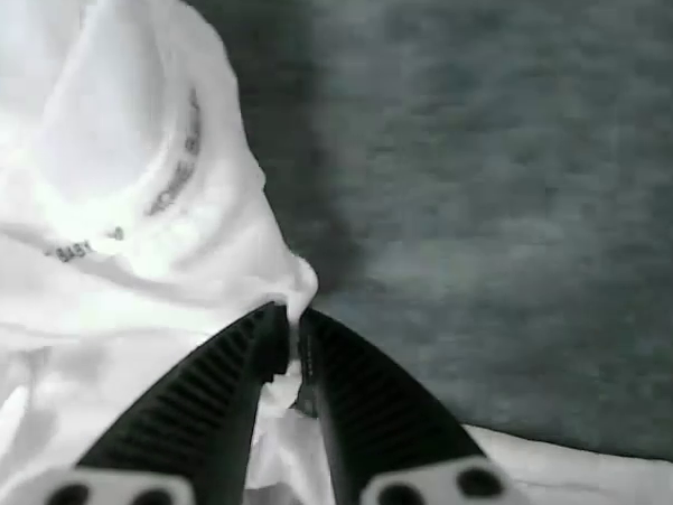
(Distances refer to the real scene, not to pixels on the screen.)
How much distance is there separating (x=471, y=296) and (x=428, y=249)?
0.066 ft

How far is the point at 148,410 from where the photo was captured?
0.303 ft

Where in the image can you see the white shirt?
[119,202]

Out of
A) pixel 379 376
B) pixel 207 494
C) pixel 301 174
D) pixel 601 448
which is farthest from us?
pixel 601 448

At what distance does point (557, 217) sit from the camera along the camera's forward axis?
135mm

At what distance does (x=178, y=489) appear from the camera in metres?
0.074

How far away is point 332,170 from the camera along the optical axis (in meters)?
0.133

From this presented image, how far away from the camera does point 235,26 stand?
0.116 meters

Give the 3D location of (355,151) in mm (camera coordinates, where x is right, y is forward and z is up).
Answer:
(5, 130, 26)

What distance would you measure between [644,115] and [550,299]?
0.053 m

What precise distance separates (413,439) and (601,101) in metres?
0.090

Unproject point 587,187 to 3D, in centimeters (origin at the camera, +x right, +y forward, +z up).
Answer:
(6.4, 13.1, 1.7)

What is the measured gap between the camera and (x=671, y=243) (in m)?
0.137

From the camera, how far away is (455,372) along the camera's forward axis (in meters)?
0.162

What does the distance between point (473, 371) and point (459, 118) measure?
0.080m

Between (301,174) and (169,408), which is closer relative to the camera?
(169,408)

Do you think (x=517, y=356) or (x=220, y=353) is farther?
(x=517, y=356)

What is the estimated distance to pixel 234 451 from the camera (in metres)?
0.092
